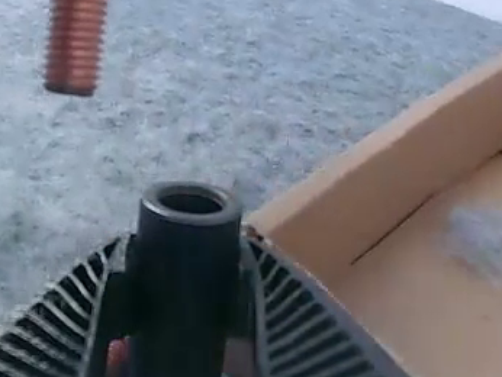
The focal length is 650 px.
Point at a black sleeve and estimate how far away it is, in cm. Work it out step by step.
Pixel: (183, 282)
Opposite edges: (127, 288), (239, 290)
Size in the image = √((239 - 127)² + (290 - 288)²) = 112 px
True size ≈ 2.0 cm
Distance from the camera = focal length × true size / size in the image = 650 × 2.0 / 112 = 11.6 cm
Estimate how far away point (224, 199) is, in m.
0.118
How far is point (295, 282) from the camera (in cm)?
10.5
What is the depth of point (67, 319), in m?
0.097
